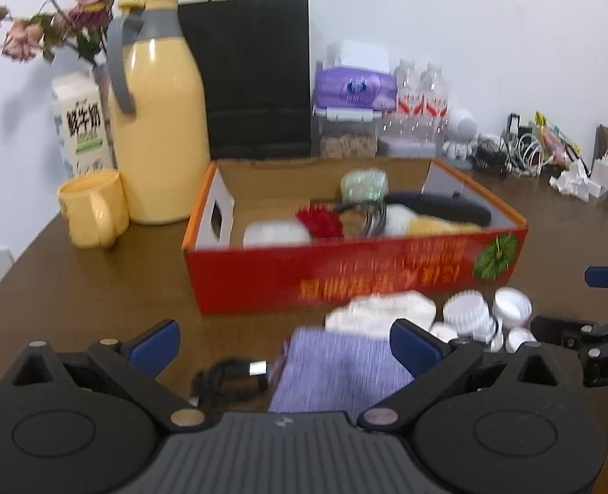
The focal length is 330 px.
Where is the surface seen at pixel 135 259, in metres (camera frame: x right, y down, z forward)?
(-0.199, 0.016, 0.356)

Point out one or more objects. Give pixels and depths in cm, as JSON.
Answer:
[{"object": "brown table", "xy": [111, 290], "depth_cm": 30.5}, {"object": "folded purple cloth", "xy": [341, 369], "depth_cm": 21.1}, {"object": "white cloth", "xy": [381, 310], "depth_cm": 27.4}]

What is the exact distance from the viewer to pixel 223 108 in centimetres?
51.2

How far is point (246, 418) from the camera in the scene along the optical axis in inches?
2.34

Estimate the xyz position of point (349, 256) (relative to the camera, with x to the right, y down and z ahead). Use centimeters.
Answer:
(3.6, 0.7, 26.1)

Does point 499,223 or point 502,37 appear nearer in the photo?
point 499,223

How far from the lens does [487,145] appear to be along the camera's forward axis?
674 millimetres

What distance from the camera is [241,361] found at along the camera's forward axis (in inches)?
8.70

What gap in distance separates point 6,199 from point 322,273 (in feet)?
2.786

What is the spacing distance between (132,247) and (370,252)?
29.3cm

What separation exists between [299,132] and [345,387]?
0.454 meters

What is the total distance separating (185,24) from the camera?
1.407ft

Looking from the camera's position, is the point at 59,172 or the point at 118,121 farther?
the point at 59,172

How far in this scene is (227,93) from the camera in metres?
0.500

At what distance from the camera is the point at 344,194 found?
450mm

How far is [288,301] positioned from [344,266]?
2.23 inches

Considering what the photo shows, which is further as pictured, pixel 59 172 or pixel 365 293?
pixel 59 172

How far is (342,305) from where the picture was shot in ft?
0.954
